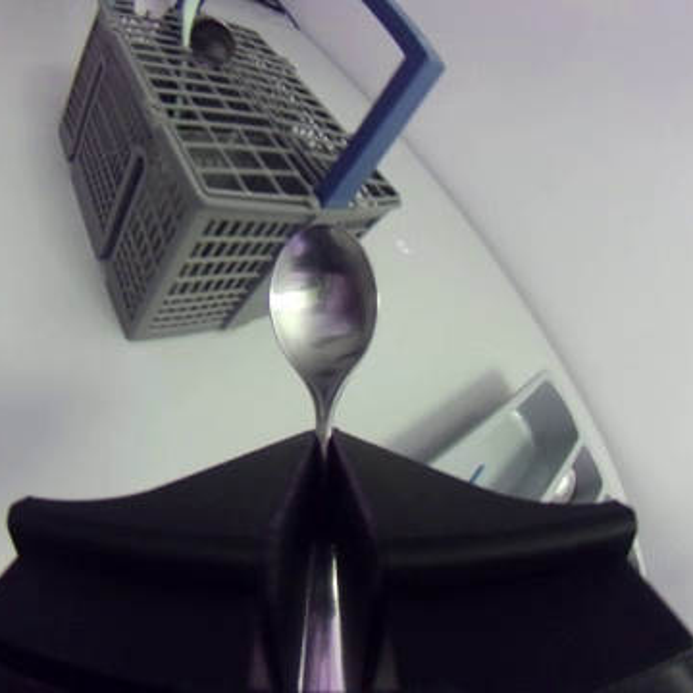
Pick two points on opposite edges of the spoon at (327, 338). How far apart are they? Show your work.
Actual size ≈ 2.3 cm
Edges: (284, 353), (375, 322)
Apparent size = √((375 − 284)² + (353 − 322)²) = 96 px
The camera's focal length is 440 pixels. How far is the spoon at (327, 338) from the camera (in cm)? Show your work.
Distance from the camera = focal length × actual size / apparent size = 440 × 2.3 / 96 = 10.5 cm
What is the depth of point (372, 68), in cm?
78.2
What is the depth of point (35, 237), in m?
0.229
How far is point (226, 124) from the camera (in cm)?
19.3
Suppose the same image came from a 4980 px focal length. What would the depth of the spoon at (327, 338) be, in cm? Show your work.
Distance from the camera = focal length × actual size / apparent size = 4980 × 2.3 / 96 = 119.3 cm
